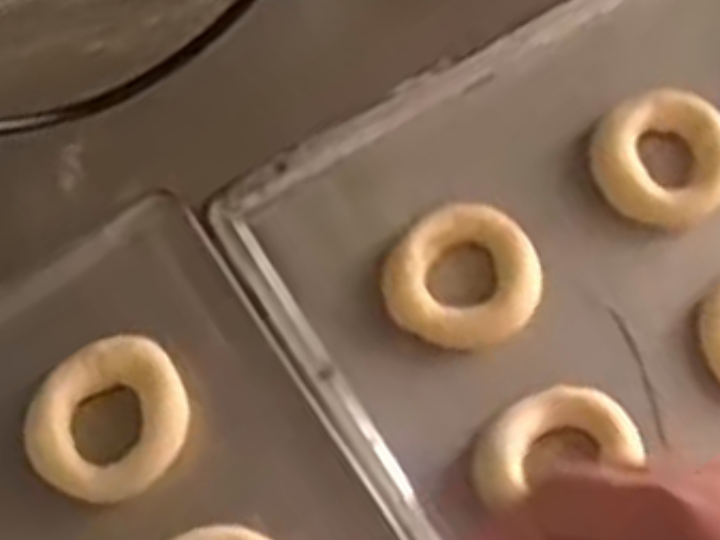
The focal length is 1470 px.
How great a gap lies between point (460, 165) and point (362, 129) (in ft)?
0.137

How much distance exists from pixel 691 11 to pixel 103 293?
0.261 m

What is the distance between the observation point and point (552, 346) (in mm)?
569

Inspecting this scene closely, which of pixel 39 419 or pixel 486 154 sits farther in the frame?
pixel 486 154

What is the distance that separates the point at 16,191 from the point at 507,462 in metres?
0.221

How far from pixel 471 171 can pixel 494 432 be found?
0.105 m

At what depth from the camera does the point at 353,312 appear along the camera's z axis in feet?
1.884

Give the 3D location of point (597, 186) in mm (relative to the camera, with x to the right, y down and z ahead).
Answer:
(93, -33, 580)

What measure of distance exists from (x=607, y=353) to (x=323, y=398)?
0.111 metres

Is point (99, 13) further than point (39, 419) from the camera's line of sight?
Yes

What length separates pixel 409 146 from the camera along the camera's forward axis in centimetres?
58.7

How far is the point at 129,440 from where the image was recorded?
536 millimetres

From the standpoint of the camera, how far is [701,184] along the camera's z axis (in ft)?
1.868

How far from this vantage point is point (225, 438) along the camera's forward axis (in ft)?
1.818

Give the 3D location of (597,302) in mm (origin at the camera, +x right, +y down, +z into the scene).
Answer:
(92, 13, 571)

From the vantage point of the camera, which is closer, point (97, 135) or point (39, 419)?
point (39, 419)

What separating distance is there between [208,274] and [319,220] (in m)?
0.049

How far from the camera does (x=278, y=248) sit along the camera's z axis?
57.5cm

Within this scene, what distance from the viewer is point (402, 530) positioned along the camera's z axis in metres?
0.537

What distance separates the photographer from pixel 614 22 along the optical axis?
597 millimetres

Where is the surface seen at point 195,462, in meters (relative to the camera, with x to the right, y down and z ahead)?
(-0.062, 0.073, 0.554)
